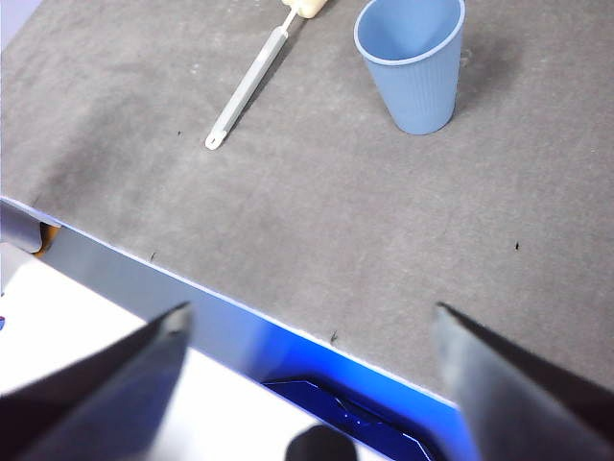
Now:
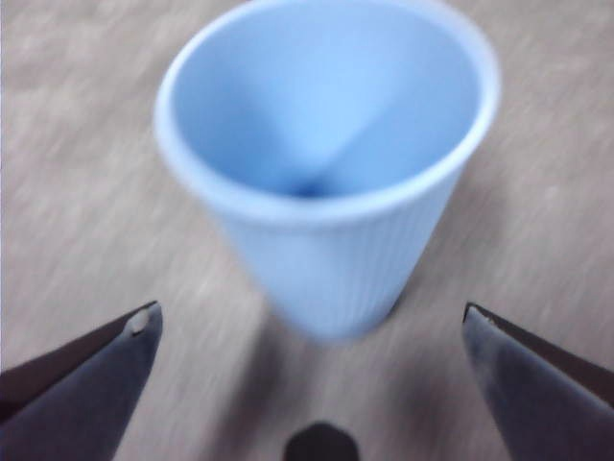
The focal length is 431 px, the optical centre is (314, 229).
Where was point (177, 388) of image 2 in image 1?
[353, 155]
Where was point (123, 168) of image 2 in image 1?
[320, 65]
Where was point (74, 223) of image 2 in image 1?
[301, 93]
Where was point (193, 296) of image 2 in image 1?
[357, 121]
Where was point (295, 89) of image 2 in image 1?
[403, 21]
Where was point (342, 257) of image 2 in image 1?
[413, 81]
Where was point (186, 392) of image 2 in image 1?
[357, 156]
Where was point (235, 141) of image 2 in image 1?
[379, 45]
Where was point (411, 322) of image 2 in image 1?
[456, 126]
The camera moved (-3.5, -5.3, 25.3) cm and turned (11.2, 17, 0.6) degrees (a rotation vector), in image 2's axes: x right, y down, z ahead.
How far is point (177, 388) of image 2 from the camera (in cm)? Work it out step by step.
Match in image 1: (353, 155)
Lens distortion: small
Corrected for the turn = (353, 155) rotated by (-11.2, -17, -0.6) degrees = (223, 240)
Disparity in y = 240 - 388 = -148 px
Pixels from centre = 240 - 229 = 11 px
Depth = (focal length * move down - pixels from centre * move ahead) / disparity = (431 * (-5.3) - 11 * 25.3) / (-148) = (-2284.3 - 278.3) / (-148) = -2562.6 / (-148) = 17.3 cm
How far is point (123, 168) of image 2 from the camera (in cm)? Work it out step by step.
Match in image 1: (320, 65)
Lens distortion: small
Corrected for the turn = (320, 65) rotated by (-11.2, -17, -0.6) degrees = (190, 152)
Disparity in x = 190 - 123 = 67 px
Pixels from centre = 190 - 314 = -124 px
Depth = (focal length * move right - pixels from centre * move ahead) / disparity = (431 * (-3.5) - (-124) * 25.3) / 67 = (-1508.5 - (-3137.2)) / 67 = 1628.7 / 67 = 24.3 cm
